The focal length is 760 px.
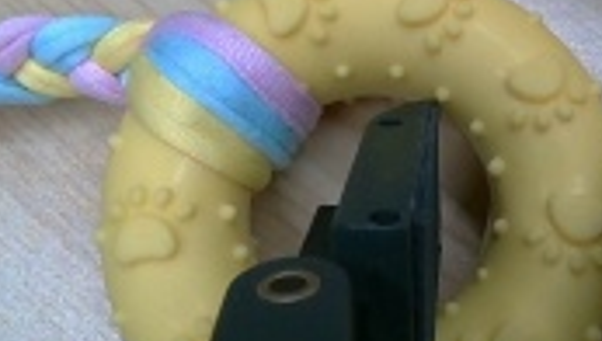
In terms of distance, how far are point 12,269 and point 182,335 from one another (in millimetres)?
46

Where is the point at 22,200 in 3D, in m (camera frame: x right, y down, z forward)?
(-0.041, 0.004, 0.128)

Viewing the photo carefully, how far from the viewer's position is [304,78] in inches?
3.68

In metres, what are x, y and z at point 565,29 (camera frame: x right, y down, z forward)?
(0.042, -0.022, 0.114)

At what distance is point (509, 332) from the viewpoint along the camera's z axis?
77 millimetres

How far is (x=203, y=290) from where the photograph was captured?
9.0 cm

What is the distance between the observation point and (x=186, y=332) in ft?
0.293

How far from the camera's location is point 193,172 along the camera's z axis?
92mm

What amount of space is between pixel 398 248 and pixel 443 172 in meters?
0.036

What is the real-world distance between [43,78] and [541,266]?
0.079 meters

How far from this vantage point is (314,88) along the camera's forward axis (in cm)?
9.4

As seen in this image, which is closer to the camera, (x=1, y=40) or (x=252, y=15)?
(x=252, y=15)

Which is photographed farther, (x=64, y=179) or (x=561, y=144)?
(x=64, y=179)

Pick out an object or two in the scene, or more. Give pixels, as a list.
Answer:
- yellow ring toy [551, 210]

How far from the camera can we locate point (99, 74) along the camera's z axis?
11.8 cm

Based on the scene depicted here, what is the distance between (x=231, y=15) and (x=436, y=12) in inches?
0.97

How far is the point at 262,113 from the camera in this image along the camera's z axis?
92 millimetres
